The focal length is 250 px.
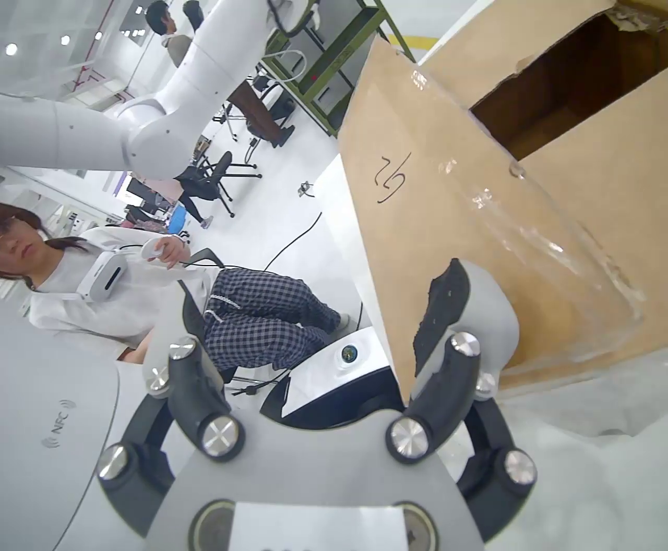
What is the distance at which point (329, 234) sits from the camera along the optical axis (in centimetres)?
157.4

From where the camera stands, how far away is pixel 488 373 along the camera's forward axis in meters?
0.074

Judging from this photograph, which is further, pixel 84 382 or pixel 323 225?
pixel 323 225

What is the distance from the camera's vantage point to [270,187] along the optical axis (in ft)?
8.258

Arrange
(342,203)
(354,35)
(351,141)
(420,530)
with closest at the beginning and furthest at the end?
(420,530), (351,141), (342,203), (354,35)

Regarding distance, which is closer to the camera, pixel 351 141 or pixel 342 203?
pixel 351 141

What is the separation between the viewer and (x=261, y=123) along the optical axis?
2.574 meters

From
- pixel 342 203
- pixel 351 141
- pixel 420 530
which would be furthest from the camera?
pixel 342 203

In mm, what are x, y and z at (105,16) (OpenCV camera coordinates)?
(-4057, -4765, 4126)

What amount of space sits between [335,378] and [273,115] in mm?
3055

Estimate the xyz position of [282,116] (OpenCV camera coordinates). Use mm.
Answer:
(-466, -1775, 2881)

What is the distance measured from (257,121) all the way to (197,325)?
295.2cm

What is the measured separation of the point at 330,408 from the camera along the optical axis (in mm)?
704

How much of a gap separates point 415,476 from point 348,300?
1.225 m

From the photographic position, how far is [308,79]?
1565 mm

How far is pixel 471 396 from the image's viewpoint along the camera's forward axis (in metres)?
0.065

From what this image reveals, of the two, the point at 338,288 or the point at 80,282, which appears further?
the point at 338,288

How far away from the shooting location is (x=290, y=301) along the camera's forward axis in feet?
2.925

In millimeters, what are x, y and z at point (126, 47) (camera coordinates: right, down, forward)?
(-3868, -4394, 4541)

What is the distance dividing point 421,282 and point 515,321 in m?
0.086

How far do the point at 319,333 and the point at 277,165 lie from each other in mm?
2176

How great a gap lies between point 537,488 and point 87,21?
7.630 meters

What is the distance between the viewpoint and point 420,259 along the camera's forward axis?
16.9 cm
